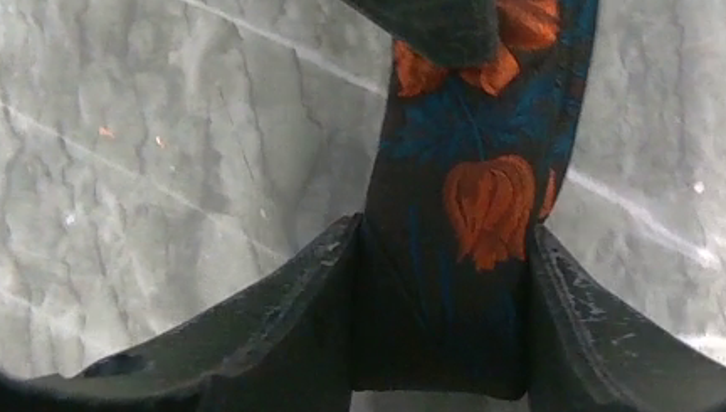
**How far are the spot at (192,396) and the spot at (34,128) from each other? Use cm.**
~12.4 centimetres.

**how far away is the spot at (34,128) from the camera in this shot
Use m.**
~0.171 metres.

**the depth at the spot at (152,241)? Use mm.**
~165 millimetres.

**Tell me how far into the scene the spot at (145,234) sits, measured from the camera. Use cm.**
~16.5 centimetres.

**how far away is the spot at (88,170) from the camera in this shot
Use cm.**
~16.8 centimetres.

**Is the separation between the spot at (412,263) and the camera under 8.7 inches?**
Yes.

